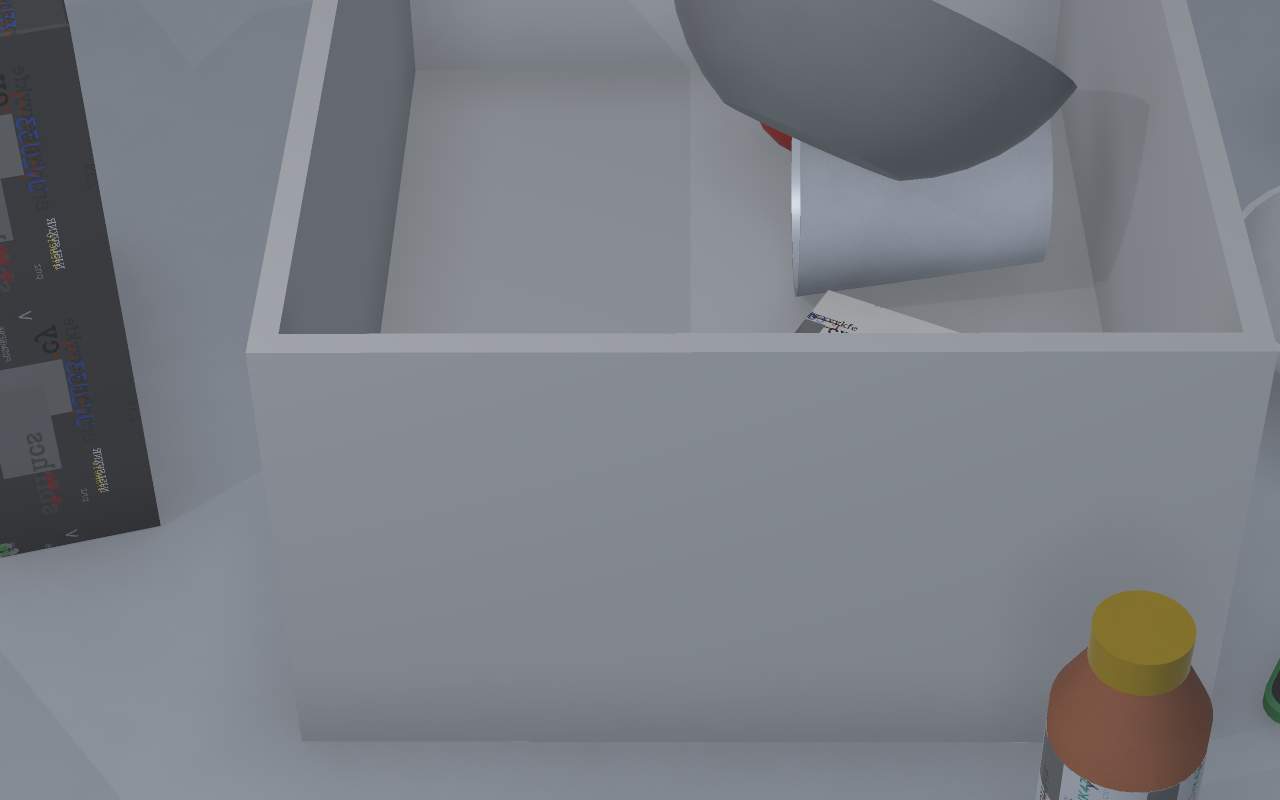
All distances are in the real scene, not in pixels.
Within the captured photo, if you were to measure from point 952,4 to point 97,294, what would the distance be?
0.43m

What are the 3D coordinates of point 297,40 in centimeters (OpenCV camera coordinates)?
(-15.5, -16.3, 120.2)

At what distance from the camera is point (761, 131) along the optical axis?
113.9cm

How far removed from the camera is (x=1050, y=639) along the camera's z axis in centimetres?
84.8

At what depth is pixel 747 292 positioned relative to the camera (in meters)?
1.06

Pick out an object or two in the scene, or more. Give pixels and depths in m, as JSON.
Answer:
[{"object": "bowl", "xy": [875, 79], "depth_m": 0.879}]

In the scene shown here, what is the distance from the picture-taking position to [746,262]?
1071 mm

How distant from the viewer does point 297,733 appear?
2.913 feet

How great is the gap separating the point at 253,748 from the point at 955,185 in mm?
337

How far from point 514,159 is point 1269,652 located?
39.3 cm

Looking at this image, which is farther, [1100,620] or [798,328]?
[798,328]

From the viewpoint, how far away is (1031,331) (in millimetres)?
1036

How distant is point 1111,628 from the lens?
76.7 centimetres

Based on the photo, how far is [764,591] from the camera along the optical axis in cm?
83.6

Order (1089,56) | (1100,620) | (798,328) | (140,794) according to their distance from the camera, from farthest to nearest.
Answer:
(1089,56) > (798,328) > (140,794) > (1100,620)

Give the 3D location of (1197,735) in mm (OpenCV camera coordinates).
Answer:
(163, 98, 777)

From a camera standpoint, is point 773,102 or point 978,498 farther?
point 773,102

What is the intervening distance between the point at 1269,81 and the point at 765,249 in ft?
0.84
